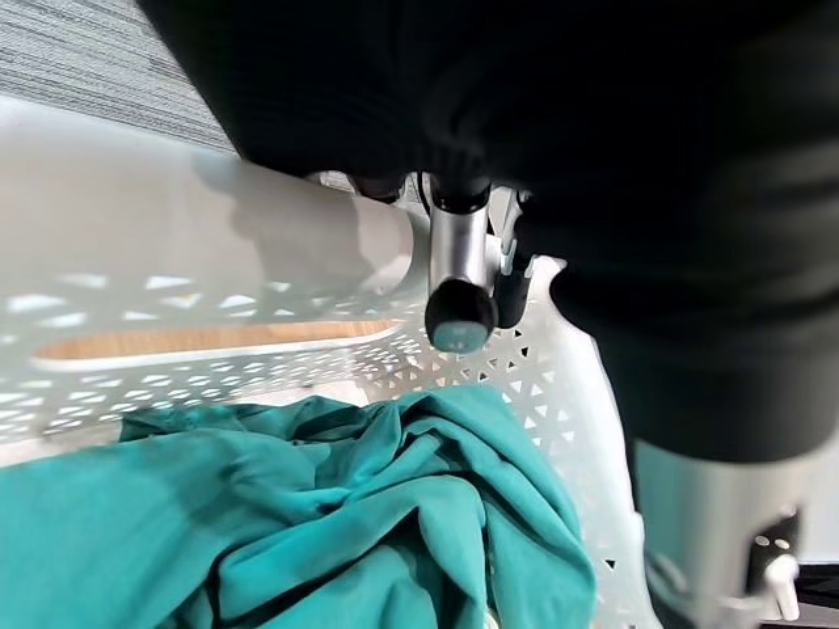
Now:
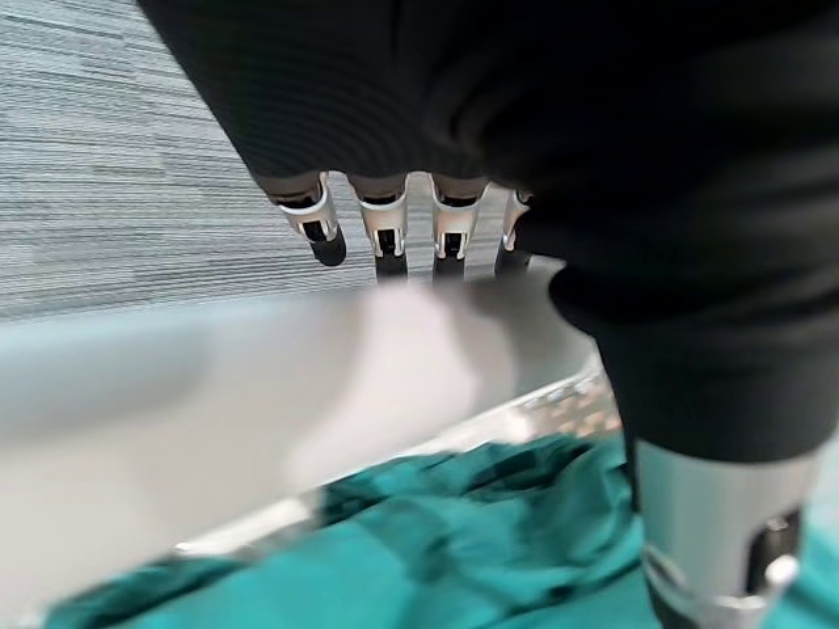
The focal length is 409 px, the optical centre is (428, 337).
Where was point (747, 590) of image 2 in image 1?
on the gripper
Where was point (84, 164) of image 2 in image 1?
out of view
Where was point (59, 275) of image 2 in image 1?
out of view
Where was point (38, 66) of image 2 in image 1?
out of view
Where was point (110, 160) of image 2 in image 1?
out of view
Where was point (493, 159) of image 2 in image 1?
on the gripper
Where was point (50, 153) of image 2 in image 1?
out of view
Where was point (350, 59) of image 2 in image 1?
on the gripper
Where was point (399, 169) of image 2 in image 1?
on the gripper
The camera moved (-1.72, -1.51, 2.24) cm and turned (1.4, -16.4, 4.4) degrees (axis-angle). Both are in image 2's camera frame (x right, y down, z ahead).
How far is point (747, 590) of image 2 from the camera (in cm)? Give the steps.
Same point in image 1: it moves with the camera, so can't triangulate
Depth by eye ≈ 7.0 cm
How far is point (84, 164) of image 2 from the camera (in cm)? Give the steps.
Same point in image 1: out of view, so can't triangulate
Depth by eye ≈ 45.8 cm
